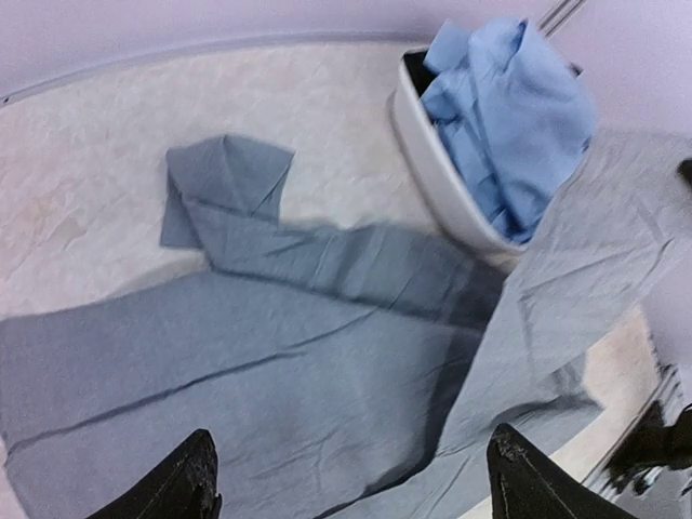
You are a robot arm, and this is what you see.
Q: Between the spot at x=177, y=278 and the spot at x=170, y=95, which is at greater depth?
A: the spot at x=170, y=95
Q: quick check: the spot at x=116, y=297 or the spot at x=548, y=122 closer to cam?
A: the spot at x=116, y=297
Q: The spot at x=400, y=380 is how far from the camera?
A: approximately 35.8 cm
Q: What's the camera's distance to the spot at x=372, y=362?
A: approximately 35.2 cm
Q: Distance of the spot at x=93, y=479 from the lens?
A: approximately 24.2 cm
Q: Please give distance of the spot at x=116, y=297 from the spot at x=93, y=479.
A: approximately 16.7 cm
